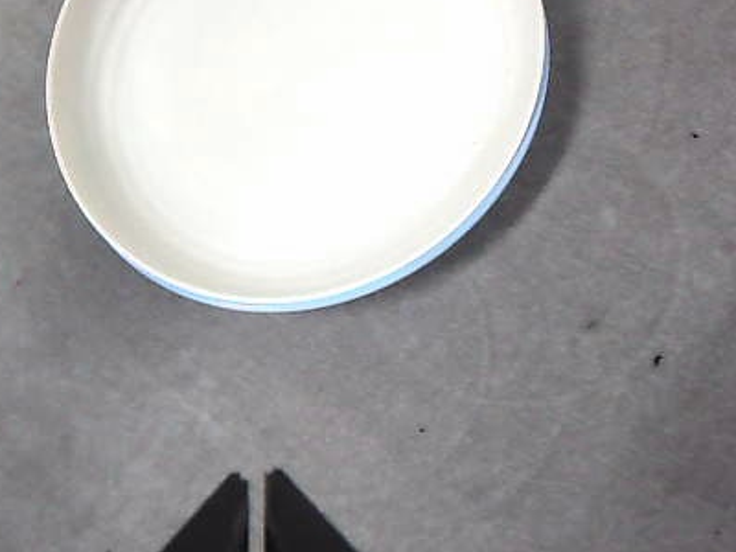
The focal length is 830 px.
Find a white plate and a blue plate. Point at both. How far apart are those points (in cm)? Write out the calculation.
White plate: at (293, 72), depth ≈ 35.9 cm
Blue plate: at (459, 230), depth ≈ 29.9 cm
Difference across the image ≈ 9.3 cm
Depth difference = 35.9 - 29.9 = 6.0 cm
Total distance = sqrt(difference across the image^2 + depth difference^2) = sqrt(9.3^2 + 6.0^2) = 11.1 cm
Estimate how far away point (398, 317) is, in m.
0.32
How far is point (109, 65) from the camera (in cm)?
38.2
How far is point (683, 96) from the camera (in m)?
0.32
